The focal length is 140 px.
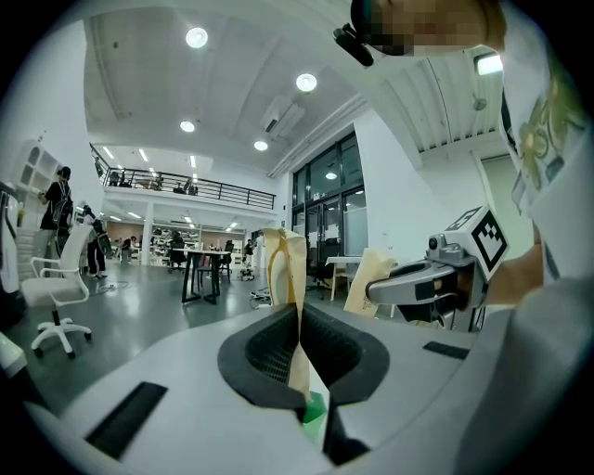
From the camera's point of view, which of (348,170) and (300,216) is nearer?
(348,170)

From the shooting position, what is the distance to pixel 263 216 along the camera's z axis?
6545 millimetres

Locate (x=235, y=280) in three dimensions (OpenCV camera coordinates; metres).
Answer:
(-1.666, 1.174, 3.495)

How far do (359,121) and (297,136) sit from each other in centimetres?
285.8

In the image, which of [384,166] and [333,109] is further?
[333,109]

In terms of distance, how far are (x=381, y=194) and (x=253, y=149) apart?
6065 millimetres

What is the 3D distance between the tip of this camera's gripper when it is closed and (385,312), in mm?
2364

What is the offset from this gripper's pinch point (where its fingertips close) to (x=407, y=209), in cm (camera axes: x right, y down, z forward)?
(220.0, -61.1, 225.4)

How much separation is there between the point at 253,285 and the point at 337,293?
1.904m

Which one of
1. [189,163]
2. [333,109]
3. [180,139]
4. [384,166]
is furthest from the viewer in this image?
[189,163]

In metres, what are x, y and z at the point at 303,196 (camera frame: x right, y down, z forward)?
(0.237, -1.752, 5.877)

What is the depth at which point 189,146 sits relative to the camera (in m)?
4.614

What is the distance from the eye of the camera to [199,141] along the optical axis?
467.3 cm

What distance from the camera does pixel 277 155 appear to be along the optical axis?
247.44 inches

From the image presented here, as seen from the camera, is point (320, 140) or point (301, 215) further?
point (301, 215)

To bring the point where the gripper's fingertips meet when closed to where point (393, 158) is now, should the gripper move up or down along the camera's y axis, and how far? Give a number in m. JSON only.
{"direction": "up", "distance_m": 1.829}

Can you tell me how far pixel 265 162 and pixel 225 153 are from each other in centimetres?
201.9

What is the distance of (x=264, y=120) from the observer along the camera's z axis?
4183 millimetres

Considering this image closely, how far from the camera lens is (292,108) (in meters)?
3.715

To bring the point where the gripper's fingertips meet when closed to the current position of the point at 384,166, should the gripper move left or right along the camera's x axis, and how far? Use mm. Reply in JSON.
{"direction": "right", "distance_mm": 1999}

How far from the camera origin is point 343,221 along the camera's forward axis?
4027 millimetres

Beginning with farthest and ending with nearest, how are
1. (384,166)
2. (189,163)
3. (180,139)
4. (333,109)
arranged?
(189,163) > (180,139) > (333,109) > (384,166)

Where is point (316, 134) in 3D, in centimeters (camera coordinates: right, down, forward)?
(69.6, -369.3, 434.7)

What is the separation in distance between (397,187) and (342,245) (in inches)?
82.51

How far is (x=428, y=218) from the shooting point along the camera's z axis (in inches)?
80.58

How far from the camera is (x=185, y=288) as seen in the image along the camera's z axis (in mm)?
1594

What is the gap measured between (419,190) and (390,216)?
805 mm
